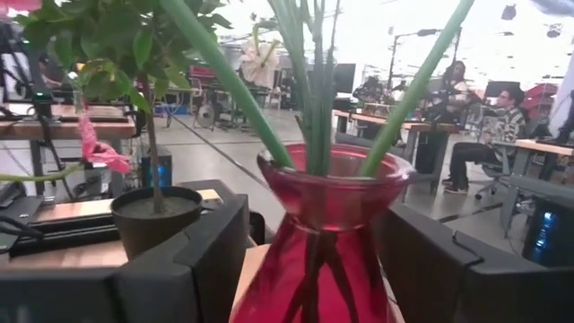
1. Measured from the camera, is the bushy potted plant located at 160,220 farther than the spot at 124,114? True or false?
False
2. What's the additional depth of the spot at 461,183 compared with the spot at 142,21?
313.8 cm.
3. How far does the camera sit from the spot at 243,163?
379.3 cm, roughly.
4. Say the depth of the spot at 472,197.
332.5 cm from the camera.
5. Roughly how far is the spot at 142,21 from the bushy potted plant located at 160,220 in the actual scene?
My estimate is 22.8 cm.
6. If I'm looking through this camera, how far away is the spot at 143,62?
That's 29.6 cm.
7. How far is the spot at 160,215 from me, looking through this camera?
I'd say 37.7 cm.
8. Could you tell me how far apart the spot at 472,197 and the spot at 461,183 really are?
They're about 19.7 cm apart.
